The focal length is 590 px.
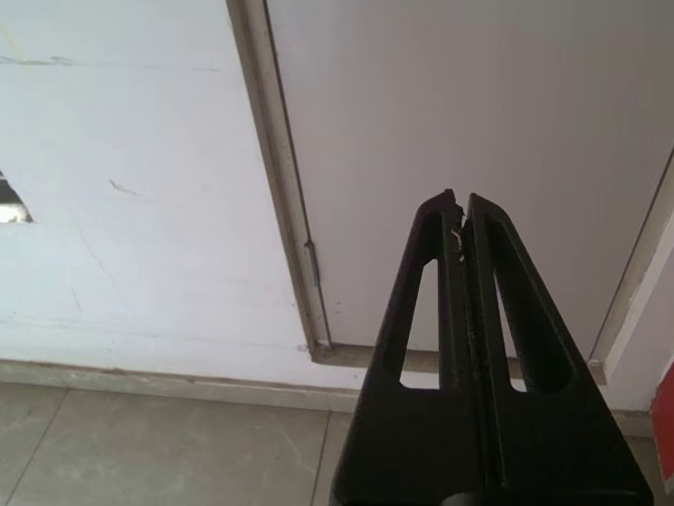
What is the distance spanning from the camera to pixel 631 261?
2.767 ft

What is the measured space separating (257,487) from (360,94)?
0.821 meters

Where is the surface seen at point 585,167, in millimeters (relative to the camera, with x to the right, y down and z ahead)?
(323, -113, 731)

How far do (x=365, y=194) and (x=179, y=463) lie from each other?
731mm

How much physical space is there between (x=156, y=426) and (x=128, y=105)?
0.772 metres

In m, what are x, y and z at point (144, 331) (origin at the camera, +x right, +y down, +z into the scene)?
(-0.359, 0.146, 1.166)

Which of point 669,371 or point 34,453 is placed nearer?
point 669,371

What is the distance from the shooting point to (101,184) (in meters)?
0.877

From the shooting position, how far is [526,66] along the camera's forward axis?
64.3 centimetres

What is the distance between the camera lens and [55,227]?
3.190ft

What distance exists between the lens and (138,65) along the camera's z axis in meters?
0.710

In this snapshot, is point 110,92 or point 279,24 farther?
point 110,92

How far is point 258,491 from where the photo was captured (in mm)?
1179

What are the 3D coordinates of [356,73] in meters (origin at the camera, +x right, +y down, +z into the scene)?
(0.025, -0.213, 0.693)

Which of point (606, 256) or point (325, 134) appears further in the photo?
point (606, 256)

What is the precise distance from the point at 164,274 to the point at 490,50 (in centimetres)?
64.7

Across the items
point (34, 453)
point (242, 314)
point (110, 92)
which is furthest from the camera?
point (34, 453)

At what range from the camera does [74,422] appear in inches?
52.03

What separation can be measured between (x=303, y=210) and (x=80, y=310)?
522 millimetres

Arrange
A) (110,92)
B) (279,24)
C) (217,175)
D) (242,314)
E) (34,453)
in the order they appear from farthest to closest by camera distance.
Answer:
(34,453) > (242,314) > (217,175) > (110,92) > (279,24)

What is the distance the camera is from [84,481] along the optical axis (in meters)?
1.234

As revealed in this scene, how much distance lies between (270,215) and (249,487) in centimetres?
60.8

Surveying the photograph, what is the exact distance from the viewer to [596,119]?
26.64 inches
